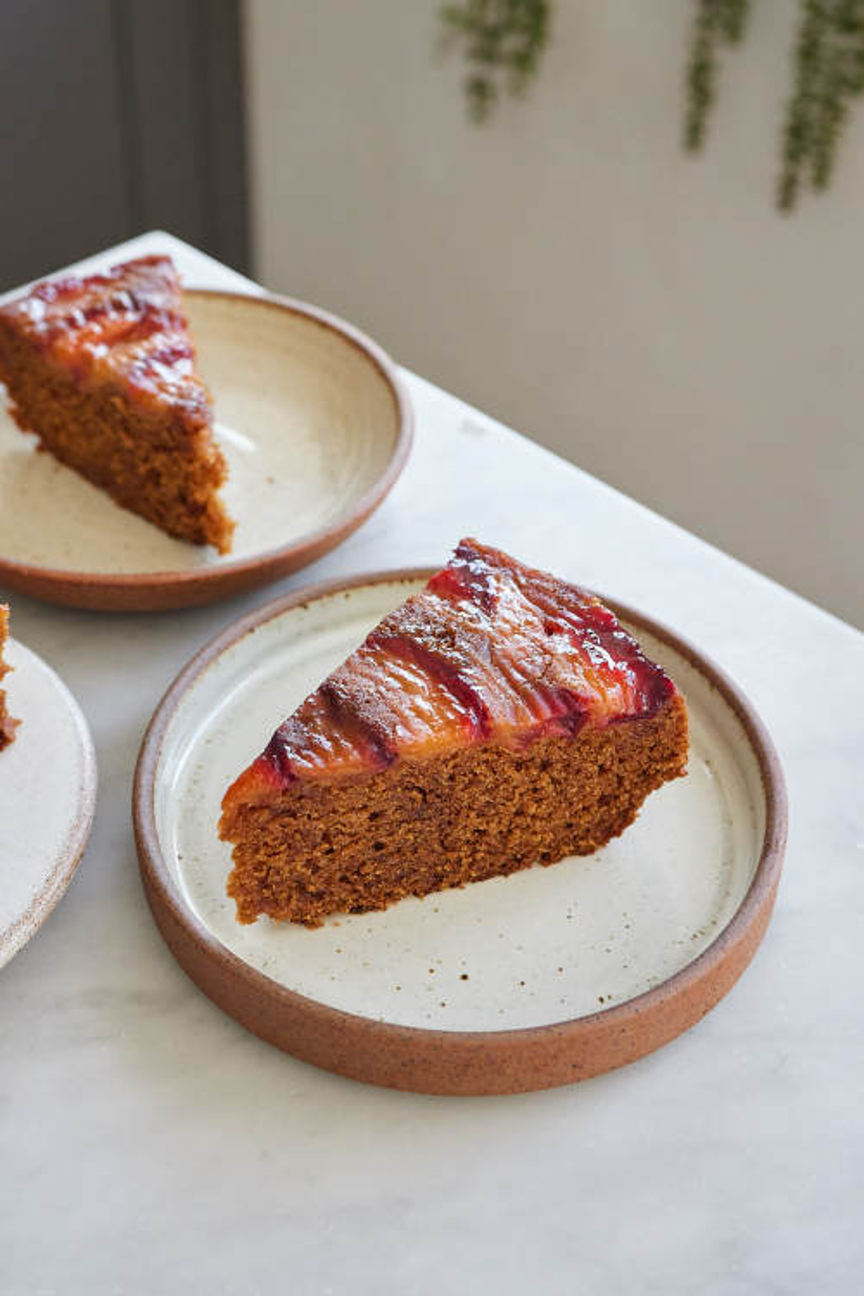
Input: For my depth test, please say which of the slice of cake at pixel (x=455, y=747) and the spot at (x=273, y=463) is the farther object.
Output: the spot at (x=273, y=463)
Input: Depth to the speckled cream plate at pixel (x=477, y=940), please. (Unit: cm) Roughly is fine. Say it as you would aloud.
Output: fifty-seven centimetres
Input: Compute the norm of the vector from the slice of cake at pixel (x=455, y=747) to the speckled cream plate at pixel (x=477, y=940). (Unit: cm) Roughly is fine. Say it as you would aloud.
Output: five centimetres
